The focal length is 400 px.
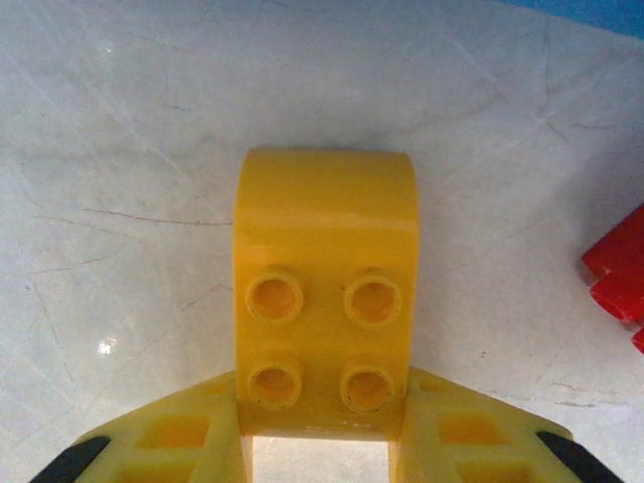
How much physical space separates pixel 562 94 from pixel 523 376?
6.4cm

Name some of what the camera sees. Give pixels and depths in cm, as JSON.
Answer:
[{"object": "yellow brick", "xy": [324, 243], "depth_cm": 6.7}]

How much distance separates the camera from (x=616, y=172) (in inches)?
3.30

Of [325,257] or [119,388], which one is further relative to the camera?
[119,388]

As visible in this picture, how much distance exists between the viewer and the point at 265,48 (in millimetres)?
77

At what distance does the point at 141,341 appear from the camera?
0.299 ft

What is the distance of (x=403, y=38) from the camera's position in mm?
77

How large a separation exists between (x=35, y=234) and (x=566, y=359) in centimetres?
12.5

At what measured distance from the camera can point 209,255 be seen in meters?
0.087

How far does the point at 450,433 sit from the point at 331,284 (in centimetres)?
3.3

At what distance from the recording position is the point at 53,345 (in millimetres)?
91

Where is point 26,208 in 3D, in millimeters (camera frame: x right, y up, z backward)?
(-62, 7, -84)

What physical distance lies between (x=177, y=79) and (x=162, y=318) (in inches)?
2.03

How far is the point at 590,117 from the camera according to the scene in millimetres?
81

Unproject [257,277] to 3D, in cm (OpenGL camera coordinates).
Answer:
(-1.0, -0.6, -6.6)

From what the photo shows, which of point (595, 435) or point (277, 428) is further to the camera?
point (595, 435)

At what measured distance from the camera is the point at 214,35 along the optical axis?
0.077m
